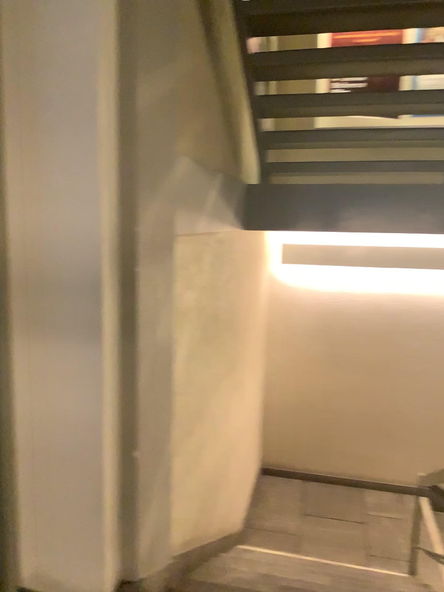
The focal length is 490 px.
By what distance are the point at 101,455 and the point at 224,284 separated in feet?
5.57

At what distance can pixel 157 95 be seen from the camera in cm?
180

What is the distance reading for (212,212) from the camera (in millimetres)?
2652

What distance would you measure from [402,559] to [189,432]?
91.9 inches

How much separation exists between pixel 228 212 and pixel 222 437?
1.45 metres

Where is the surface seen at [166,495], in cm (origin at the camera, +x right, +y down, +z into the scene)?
(-23, 88, 210)

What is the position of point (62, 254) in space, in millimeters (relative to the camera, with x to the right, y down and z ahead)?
(-549, -122, 1707)

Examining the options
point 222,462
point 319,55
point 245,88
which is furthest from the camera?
point 222,462

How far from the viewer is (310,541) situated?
3.86 meters

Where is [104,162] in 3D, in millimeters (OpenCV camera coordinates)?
(-385, -420, 1624)

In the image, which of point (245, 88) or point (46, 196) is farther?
point (245, 88)

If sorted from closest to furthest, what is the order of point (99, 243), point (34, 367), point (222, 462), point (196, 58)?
point (99, 243) → point (34, 367) → point (196, 58) → point (222, 462)

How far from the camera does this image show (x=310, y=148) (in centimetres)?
350

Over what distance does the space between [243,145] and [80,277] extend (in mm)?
2004

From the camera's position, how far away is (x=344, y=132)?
3.30 meters

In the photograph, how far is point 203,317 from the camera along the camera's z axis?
2.79m

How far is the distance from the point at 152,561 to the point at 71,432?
704 mm

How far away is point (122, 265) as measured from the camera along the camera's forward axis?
1.73 m

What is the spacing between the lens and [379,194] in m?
3.65

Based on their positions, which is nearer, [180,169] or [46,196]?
[46,196]

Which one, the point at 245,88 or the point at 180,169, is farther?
the point at 245,88

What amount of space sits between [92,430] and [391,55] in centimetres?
247

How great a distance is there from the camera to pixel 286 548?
365 cm
